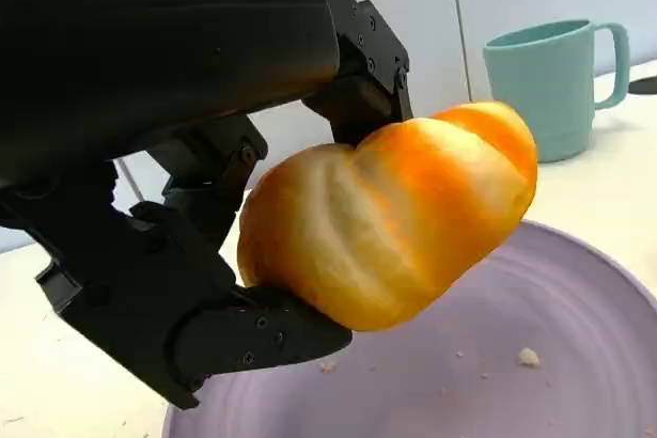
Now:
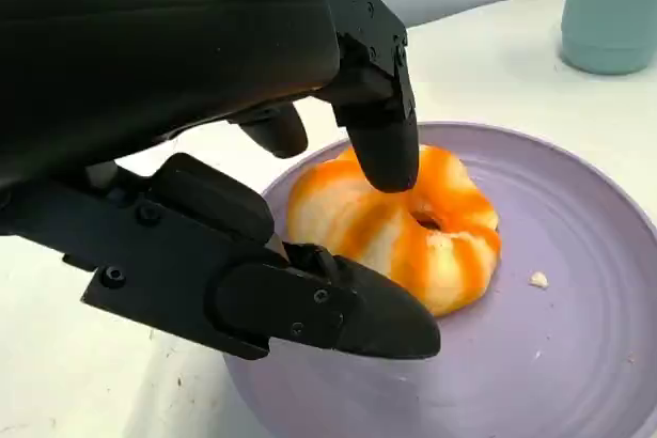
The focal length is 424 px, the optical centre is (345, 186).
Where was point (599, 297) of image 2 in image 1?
[596, 365]
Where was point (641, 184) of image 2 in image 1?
[611, 246]
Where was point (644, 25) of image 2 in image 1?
[570, 111]
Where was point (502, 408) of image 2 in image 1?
out of view
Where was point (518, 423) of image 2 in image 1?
out of view
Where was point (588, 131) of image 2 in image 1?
[548, 210]
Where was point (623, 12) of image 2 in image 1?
[547, 103]
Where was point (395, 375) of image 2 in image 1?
out of view
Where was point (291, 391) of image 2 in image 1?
out of view
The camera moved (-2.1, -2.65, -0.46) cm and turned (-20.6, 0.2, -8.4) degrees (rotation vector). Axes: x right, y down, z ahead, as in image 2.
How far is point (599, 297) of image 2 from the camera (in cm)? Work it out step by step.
In image 1: (596, 365)
Lens distortion: small
With the camera's turn undone = (596, 365) rotated by (20.6, -0.2, 8.4) degrees = (556, 234)
Parallax in y = 234 − 297 = -63 px
Pixels from centre = 234 − 186 = 48 px
Depth = (focal length × move down − pixels from centre × move ahead) ÷ parallax = (424 × (-2.65) − 48 × (-0.46)) ÷ (-63) = (-1123.6 − (-22.08)) ÷ (-63) = -1101.52 ÷ (-63) = 17.5 cm
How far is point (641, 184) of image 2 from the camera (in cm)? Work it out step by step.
In image 1: (611, 246)
Lens distortion: small
With the camera's turn undone = (611, 246) rotated by (20.6, -0.2, 8.4) degrees = (608, 131)
Parallax in y = 131 − 184 = -53 px
Pixels from centre = 131 − 186 = -55 px
Depth = (focal length × move down − pixels from centre × move ahead) ÷ parallax = (424 × (-2.65) − (-55) × (-0.46)) ÷ (-53) = (-1123.6 − 25.3) ÷ (-53) = -1148.9 ÷ (-53) = 21.7 cm
